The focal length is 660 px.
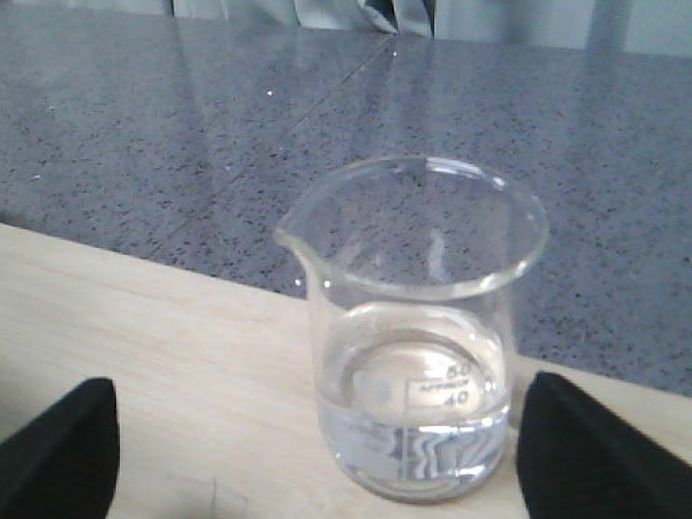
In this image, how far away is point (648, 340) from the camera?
21.1 centimetres

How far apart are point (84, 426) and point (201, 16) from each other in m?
0.515

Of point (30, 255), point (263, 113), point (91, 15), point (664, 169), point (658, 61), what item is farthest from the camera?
point (91, 15)

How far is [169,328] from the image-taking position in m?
0.194

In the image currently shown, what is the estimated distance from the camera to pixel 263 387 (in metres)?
0.173

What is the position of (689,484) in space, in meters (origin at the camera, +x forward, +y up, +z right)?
(0.080, -0.026, 0.040)

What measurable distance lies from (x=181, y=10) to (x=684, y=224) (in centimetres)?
44.9

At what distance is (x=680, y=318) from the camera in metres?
0.220

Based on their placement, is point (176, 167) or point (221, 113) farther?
point (221, 113)

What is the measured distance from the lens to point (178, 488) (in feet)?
0.486

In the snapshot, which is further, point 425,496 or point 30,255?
point 30,255

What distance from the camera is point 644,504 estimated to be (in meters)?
0.077

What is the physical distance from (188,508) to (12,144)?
27.8cm

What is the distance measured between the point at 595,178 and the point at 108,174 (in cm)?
22.9

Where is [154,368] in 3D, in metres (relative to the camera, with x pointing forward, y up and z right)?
(0.180, -0.030, -0.052)

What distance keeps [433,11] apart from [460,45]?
3.6cm

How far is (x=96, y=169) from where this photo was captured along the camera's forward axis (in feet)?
1.066

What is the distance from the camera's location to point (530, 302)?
0.229m

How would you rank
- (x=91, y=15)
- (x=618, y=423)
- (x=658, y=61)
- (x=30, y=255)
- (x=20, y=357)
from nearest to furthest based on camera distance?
(x=618, y=423) → (x=20, y=357) → (x=30, y=255) → (x=658, y=61) → (x=91, y=15)

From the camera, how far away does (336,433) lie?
0.472 ft

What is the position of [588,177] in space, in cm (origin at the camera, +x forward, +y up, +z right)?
(30.3, 3.7, 11.0)

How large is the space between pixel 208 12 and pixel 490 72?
0.838ft

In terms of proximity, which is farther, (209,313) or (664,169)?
(664,169)
